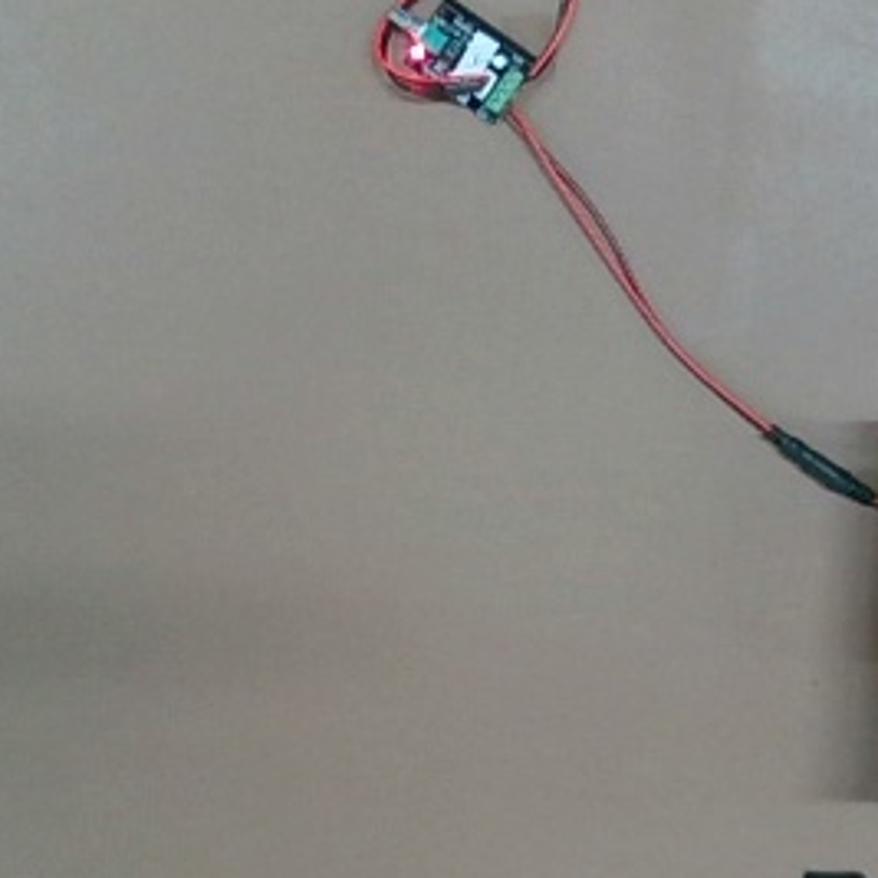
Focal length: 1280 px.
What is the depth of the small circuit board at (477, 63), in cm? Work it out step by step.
True size ≈ 4.8 cm
Opposite edges: (424, 24), (514, 91)
Apparent size = √((514 - 424)² + (91 - 24)²) = 112 px
Depth = focal length × true size / apparent size = 1280 × 4.8 / 112 = 54.9 cm
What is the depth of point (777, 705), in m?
0.620
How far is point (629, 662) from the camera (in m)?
0.615
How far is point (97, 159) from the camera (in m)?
0.574
